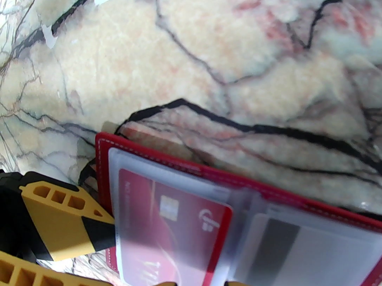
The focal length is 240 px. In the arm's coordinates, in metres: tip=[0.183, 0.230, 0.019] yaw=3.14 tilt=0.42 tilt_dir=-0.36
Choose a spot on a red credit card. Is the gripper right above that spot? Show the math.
Red credit card: at (169, 234)
Going straight down, the gripper lands at: (216, 259)
Error right in the image ≈ -0.024 m
Error up in the image ≈ 0.008 m
Image right, in the arm's axes = (cos(yaw), sin(yaw)) = (cos(3.14), sin(3.14)) = (-1.000, 0.002)
Image up, in the arm's axes = (-sin(yaw), cos(yaw)) = (-0.002, -1.000)
Move = error right · image right + error up · image up = -0.024 · (-1.000, 0.002) + 0.008 · (-0.002, -1.000) = (0.024, -0.008) m
Goal = tip + move = (0.183, 0.230) + (0.024, -0.008) = (0.207, 0.222) m
Distance to move = √(0.024² + (-0.008)²) = 0.025 m
Lined up (within 0.02 m)? 0.025 ≥ 0.02, so no
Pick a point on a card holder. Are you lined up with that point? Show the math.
Card holder: at (225, 181)
Going straight down, the gripper lands at: (216, 259)
Error right in the image ≈ 0.001 m
Error up in the image ≈ 0.037 m
Image right, in the arm's axes = (cos(yaw), sin(yaw)) = (cos(3.14), sin(3.14)) = (-1.000, 0.002)
Image up, in the arm's axes = (-sin(yaw), cos(yaw)) = (-0.002, -1.000)
Move = error right · image right + error up · image up = 0.001 · (-1.000, 0.002) + 0.037 · (-0.002, -1.000) = (-0.001, -0.037) m
Goal = tip + move = (0.183, 0.230) + (-0.001, -0.037) = (0.182, 0.193) m
Distance to move = √((-0.001)² + (-0.037)²) = 0.037 m
Lined up (within 0.02 m)? 0.037 ≥ 0.02, so no
